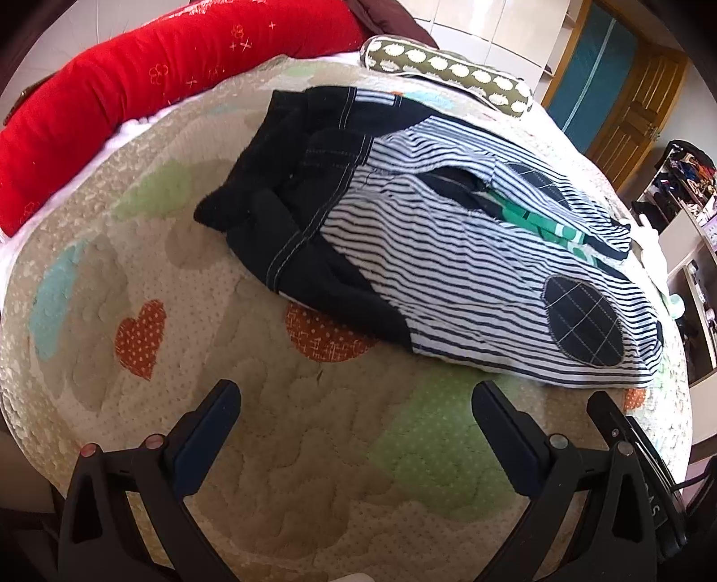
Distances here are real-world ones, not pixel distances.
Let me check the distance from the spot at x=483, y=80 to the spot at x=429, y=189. approx. 484 mm
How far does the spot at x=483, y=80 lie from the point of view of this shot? approx. 397 mm
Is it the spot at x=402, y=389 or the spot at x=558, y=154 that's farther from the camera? the spot at x=558, y=154
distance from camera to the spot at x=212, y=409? approx. 82 mm
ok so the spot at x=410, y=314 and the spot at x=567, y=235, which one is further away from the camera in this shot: the spot at x=567, y=235
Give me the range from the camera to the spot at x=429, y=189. approx. 194 mm
